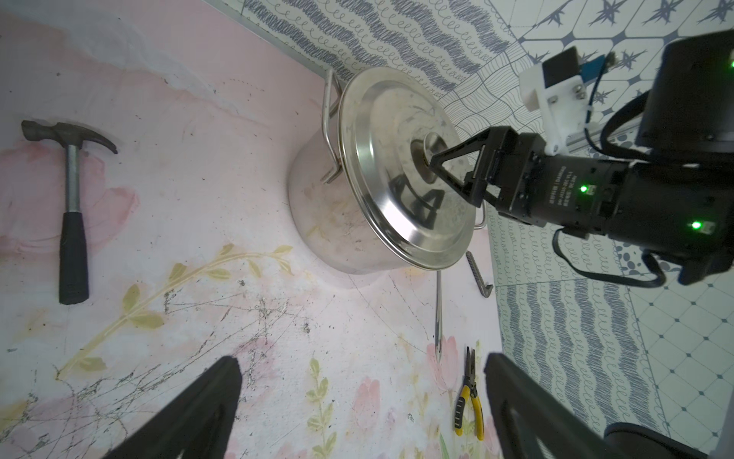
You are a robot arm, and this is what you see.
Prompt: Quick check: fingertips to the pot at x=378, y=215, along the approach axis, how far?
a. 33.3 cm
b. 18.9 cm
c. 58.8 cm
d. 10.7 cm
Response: b.

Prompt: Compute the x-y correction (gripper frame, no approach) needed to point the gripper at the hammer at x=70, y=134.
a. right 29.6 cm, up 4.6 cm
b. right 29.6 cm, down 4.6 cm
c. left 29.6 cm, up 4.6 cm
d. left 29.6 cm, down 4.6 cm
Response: c.

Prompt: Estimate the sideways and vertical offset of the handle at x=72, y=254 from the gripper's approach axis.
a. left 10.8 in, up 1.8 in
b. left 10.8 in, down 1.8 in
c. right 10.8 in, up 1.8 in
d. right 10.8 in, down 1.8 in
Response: b.

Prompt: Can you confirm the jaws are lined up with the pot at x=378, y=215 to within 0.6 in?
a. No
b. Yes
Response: a.

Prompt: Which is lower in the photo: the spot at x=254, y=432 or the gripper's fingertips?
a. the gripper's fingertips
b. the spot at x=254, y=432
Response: b.

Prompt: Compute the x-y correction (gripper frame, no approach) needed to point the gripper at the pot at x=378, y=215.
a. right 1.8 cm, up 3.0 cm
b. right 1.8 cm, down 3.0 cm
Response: b.

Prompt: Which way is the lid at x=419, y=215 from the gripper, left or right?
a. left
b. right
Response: b.

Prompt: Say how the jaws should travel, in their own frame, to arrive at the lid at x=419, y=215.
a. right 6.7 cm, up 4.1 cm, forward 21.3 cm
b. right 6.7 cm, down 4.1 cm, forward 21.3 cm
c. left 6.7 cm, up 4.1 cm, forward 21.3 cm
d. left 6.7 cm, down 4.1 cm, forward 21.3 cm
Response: b.

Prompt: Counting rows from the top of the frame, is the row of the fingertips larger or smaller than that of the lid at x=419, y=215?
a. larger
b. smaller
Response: a.

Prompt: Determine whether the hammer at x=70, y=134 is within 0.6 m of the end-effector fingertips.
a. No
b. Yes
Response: b.

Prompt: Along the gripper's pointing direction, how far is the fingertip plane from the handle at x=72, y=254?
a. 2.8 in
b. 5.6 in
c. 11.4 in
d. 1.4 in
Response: b.

